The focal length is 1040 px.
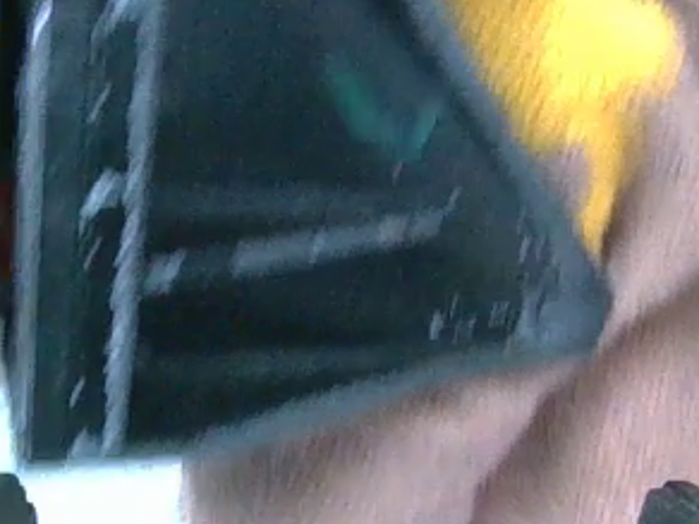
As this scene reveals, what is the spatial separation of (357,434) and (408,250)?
3.6cm

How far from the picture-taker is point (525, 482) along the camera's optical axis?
178 mm

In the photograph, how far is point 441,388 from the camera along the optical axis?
150mm

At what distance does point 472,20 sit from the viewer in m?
0.130

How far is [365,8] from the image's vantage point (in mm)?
112

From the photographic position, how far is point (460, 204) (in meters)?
0.130

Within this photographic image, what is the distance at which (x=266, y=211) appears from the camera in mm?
117

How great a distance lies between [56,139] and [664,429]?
0.115 metres

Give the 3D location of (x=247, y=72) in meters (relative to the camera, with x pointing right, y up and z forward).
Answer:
(-0.010, 0.019, 0.109)

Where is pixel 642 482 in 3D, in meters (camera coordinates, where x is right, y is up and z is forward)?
(0.049, -0.037, 0.171)

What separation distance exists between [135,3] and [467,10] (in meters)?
0.051

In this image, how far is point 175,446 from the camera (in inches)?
4.45

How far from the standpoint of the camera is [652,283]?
0.507ft

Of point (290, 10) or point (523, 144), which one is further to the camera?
point (523, 144)

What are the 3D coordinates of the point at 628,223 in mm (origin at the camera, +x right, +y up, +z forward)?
(40, 5, 147)

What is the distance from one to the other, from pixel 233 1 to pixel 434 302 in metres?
0.049

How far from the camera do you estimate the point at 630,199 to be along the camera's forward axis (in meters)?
0.146

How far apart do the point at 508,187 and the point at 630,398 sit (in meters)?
0.057
